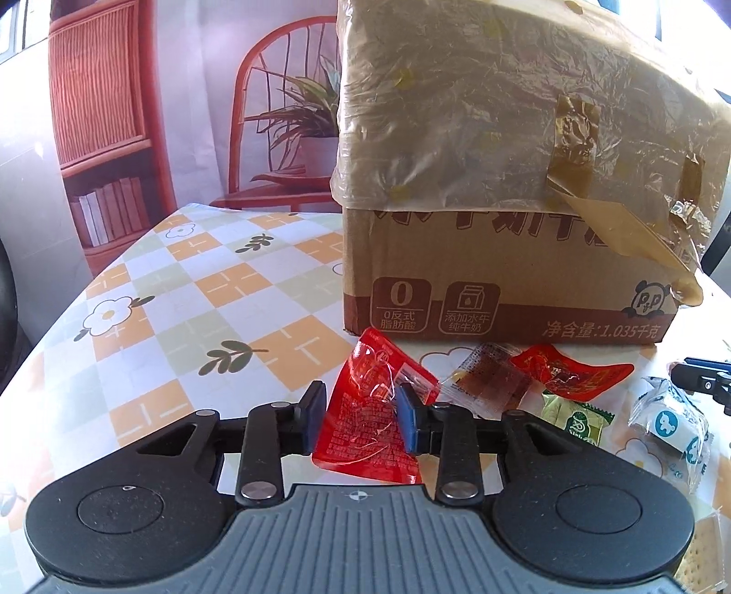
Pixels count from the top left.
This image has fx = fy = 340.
dist the cardboard box at (503, 256) to the green wrapped snack at (578, 422)? No need to be exact.
Roughly 106 mm
So how far away from us is the cardboard box at (503, 256) in this picture? No need to be exact.
Roughly 186 mm
Tell me how far it is between the checked floral cloth at (192, 292) and the surface at (198, 356). No need to be exact.
Roughly 86 mm
Please report the distance between the lens and the green wrapped snack at (578, 422). No need to be exact.
Roughly 155 mm
Give the depth of the checked floral cloth at (192, 292) relative to the camera. No need to be exact.
Roughly 279 mm
I'd like the distance from the camera to the brown block at (489, 379). No need to be exact.
Roughly 204 mm
From the red snack packet at (365, 425), how far is the surface at (446, 341)? No need to be exact.
Roughly 114 mm
What is the depth value of the red snack packet at (365, 425)? No need to be exact.
Roughly 139 mm
